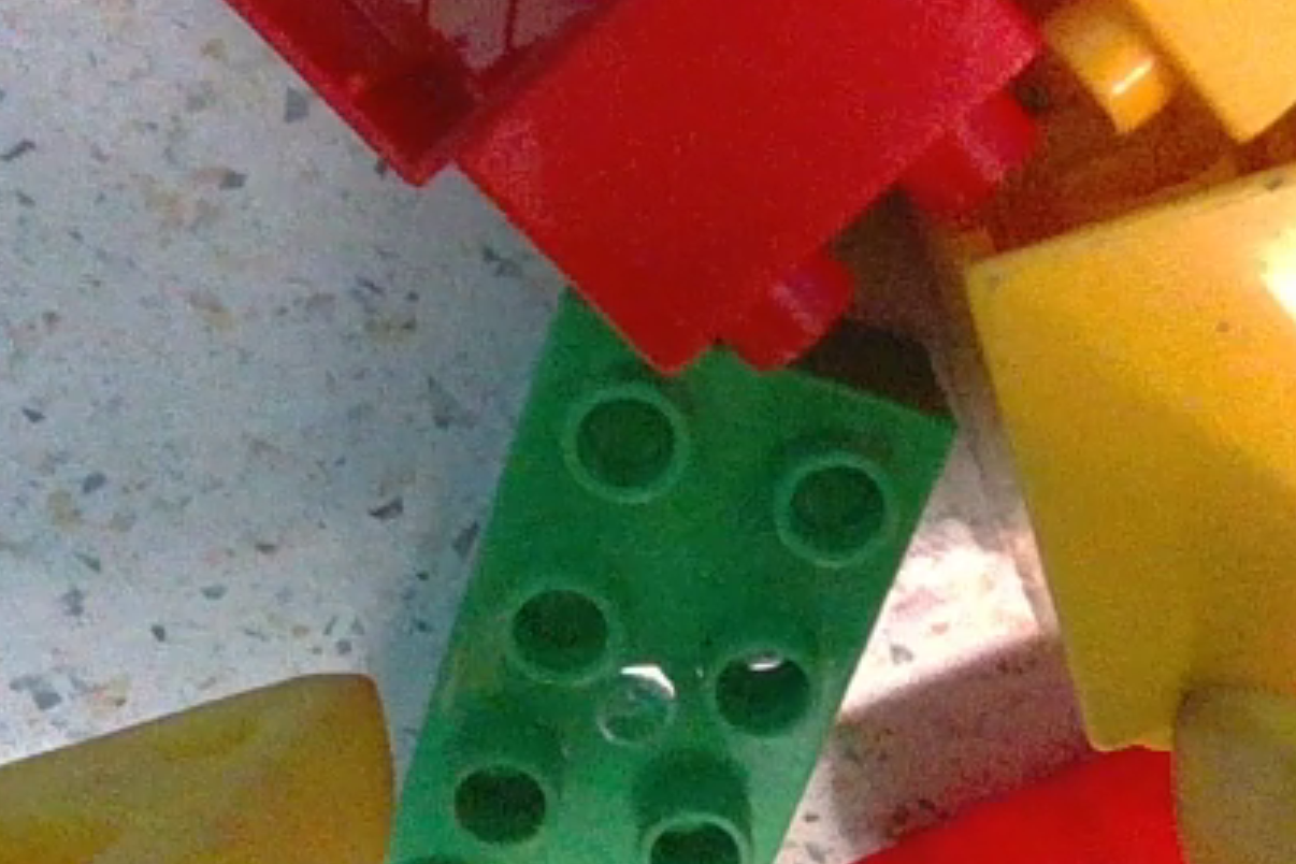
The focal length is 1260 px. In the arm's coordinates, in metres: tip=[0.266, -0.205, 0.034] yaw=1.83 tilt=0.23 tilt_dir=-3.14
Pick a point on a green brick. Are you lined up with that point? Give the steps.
Green brick: at (694, 536)
Going straight down, the gripper lands at: (774, 667)
Error right in the picture ≈ -0.006 m
Error up in the picture ≈ 0.011 m
Picture right, in the arm's axes = (cos(yaw), sin(yaw)) = (cos(1.83), sin(1.83)) = (-0.256, 0.967)
Picture up, in the arm's axes = (-sin(yaw), cos(yaw)) = (-0.967, -0.256)
Move = error right × picture right + error up × picture up = -0.006 × (-0.256, 0.967) + 0.011 × (-0.967, -0.256) = (-0.009, -0.009) m
Goal = tip + move = (0.266, -0.205) + (-0.009, -0.009) = (0.257, -0.214) m
Length of the move = √((-0.009)² + (-0.009)²) = 0.013 m
Lined up (within 0.02 m)? 0.013 < 0.02, so yes
